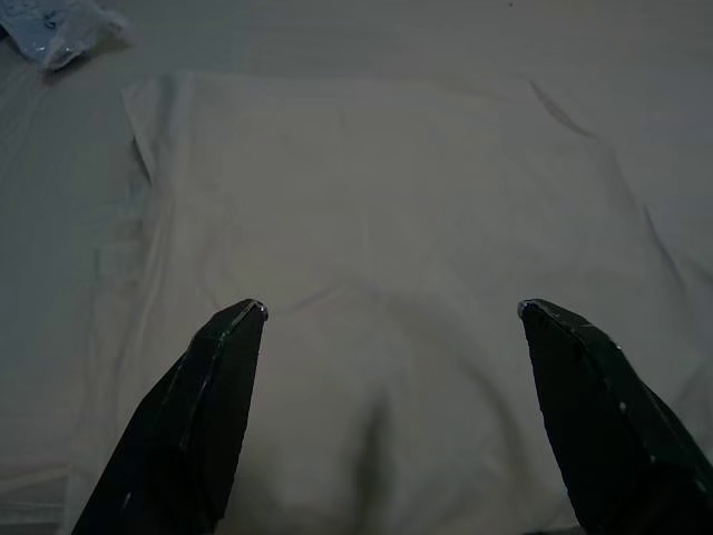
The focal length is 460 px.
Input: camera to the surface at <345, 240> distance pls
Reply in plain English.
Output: The estimated depth of the surface at <345, 240> from the camera is 0.338 m.
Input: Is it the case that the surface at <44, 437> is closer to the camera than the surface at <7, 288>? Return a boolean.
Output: true
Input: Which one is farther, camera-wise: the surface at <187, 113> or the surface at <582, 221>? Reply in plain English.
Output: Checking the surface at <187, 113> against the surface at <582, 221>, the farther from the camera turns out to be the surface at <187, 113>.
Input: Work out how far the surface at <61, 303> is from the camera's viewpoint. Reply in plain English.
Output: Measured from the camera, the surface at <61, 303> is 0.343 m away.
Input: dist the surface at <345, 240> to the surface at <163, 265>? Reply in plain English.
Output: Measured point to point, the surface at <345, 240> and the surface at <163, 265> are 0.135 m apart.
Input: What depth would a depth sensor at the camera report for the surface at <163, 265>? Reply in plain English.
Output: The surface at <163, 265> appears at a camera distance of 0.330 m.
